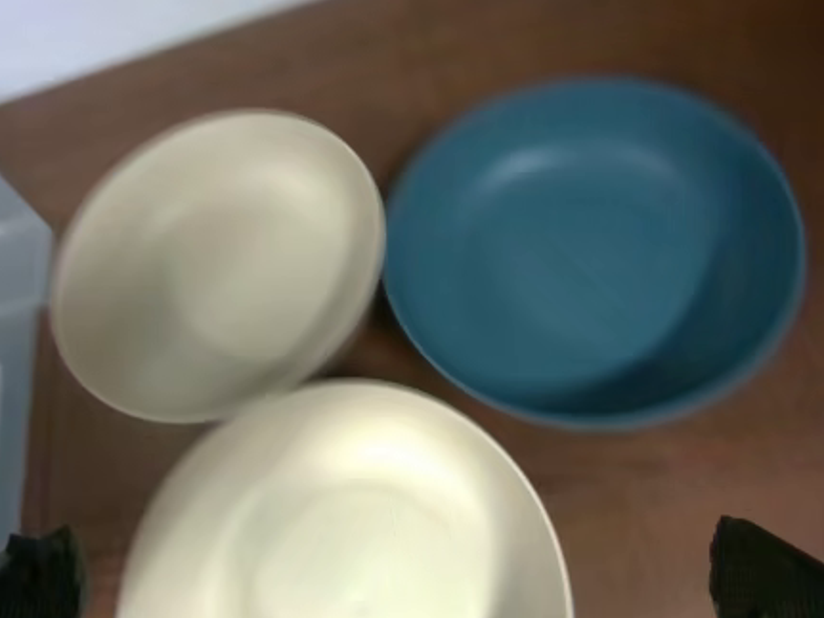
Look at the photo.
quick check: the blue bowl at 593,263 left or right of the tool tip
right

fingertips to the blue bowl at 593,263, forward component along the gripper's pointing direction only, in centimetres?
26.2

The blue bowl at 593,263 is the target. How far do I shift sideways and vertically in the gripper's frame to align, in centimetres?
11.7 to the right and 3.9 down

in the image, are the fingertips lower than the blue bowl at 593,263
yes

